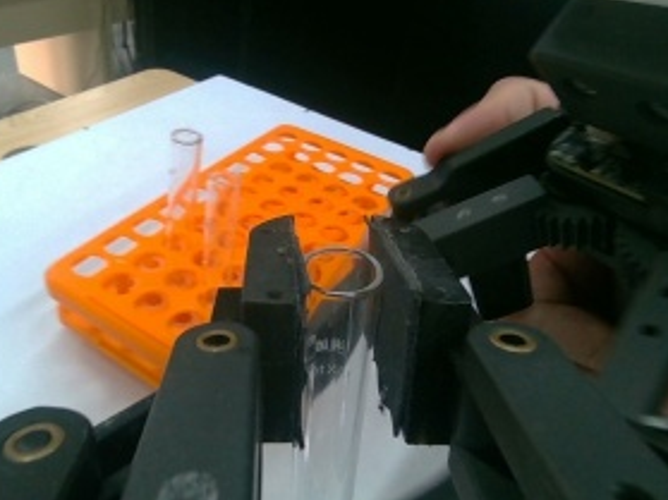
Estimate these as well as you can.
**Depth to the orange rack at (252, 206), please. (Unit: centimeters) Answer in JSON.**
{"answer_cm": 32.7}

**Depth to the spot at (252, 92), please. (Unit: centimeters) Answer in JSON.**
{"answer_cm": 58.0}

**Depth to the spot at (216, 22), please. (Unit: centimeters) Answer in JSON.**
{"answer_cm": 135.5}

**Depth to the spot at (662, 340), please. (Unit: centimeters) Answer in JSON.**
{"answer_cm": 9.7}

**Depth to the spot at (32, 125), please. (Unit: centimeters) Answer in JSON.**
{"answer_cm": 48.8}

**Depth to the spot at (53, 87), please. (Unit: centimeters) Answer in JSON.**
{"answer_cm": 189.1}

